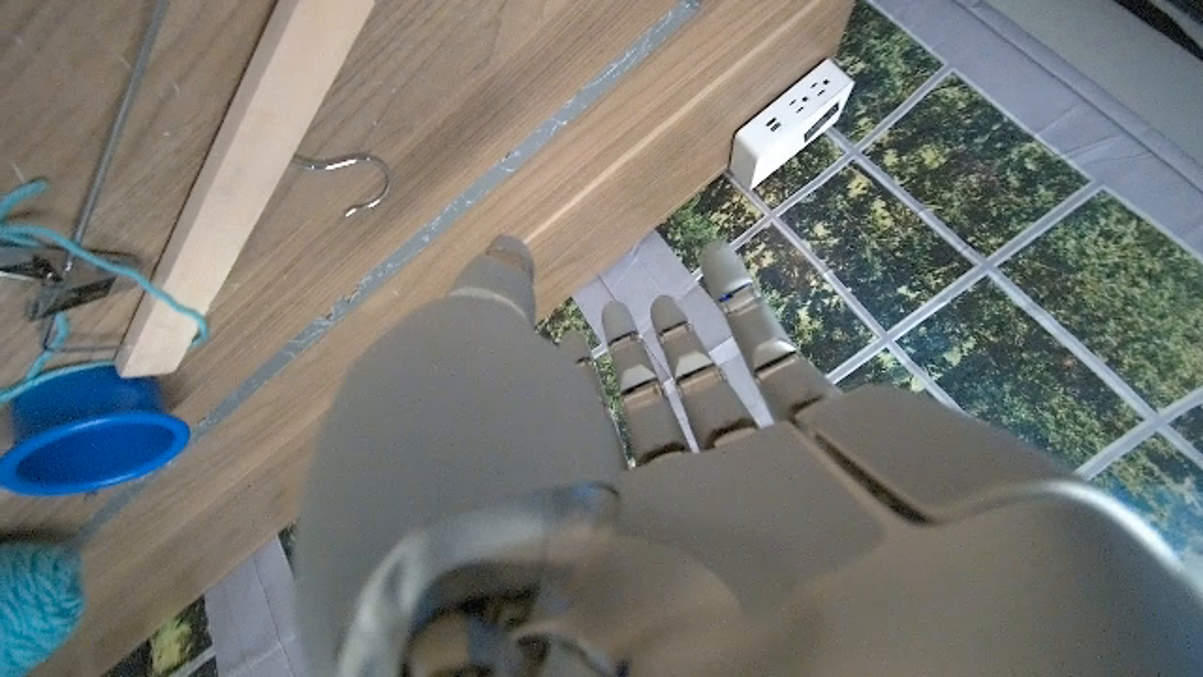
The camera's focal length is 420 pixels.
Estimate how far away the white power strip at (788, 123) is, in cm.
54.9
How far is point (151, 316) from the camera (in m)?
0.255
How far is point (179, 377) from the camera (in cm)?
31.4
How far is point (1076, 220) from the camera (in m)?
0.462
